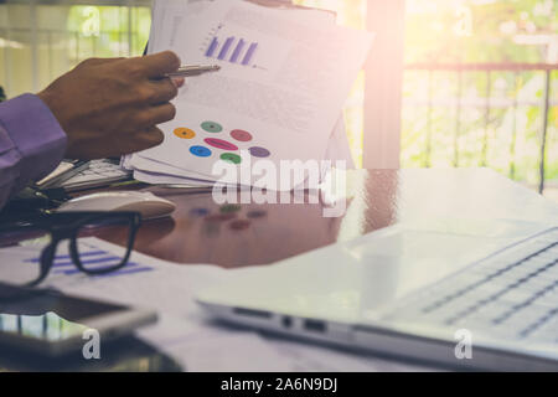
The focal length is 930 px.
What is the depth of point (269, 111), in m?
1.168
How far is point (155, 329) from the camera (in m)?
0.688
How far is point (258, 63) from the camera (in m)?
1.200
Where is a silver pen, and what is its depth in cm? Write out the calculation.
Position in the image: (194, 70)
Endpoints: (166, 75), (220, 66)
Apparent size = √((220 - 166)² + (75 - 66)²) = 55 px
Actual size ≈ 6.0 cm
Distance from the camera = focal length × actual size / apparent size = 930 × 6.0 / 55 = 101.5 cm
